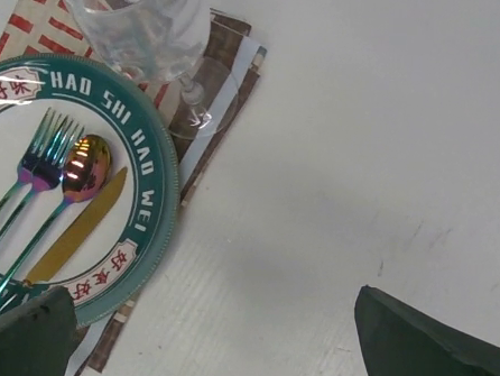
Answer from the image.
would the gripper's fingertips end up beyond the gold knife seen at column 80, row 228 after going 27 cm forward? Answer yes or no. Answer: yes
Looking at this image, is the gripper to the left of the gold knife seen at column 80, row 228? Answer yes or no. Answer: no
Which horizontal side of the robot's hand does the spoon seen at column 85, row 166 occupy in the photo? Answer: left
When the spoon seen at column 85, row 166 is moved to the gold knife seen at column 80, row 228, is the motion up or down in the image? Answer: down
